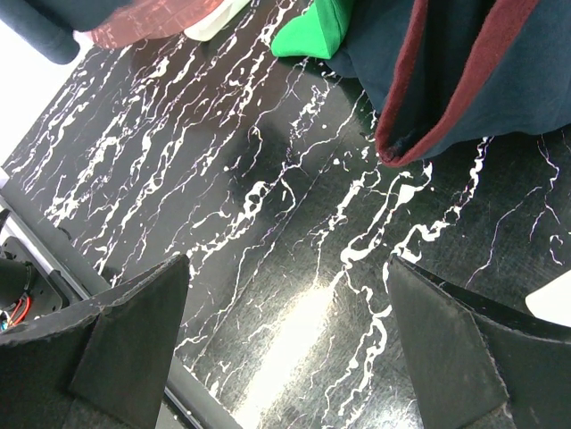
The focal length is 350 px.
> How far away from the viewer does the spot at pixel [411, 281] sit? Reply in plain English.
About 119 mm from the camera.
> How far away from the viewer does the spot at pixel [25, 318] sit? Reply in plain English.
About 445 mm from the camera.
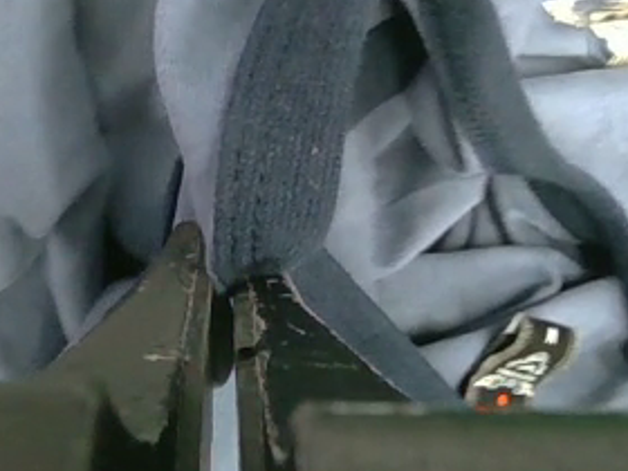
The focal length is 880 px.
> How far away from the viewer does the spot at pixel [301, 3] sit? Reply in plain English.
About 118 mm from the camera.
> How far away from the viewer does the spot at pixel [28, 164] sit? Reply in plain English.
About 165 mm from the camera.
